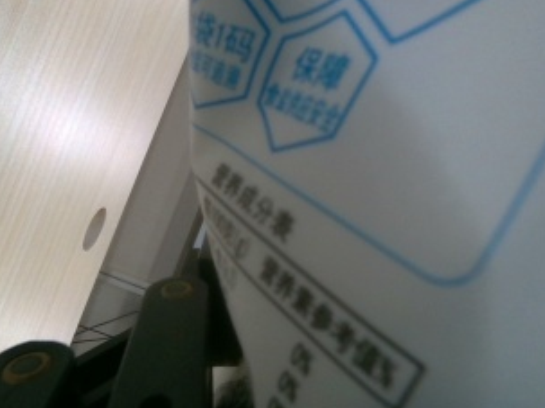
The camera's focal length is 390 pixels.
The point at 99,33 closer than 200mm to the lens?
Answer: No.
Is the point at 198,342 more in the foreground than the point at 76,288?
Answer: Yes.
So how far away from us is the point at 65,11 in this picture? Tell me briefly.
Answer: Somewhere near 217mm.
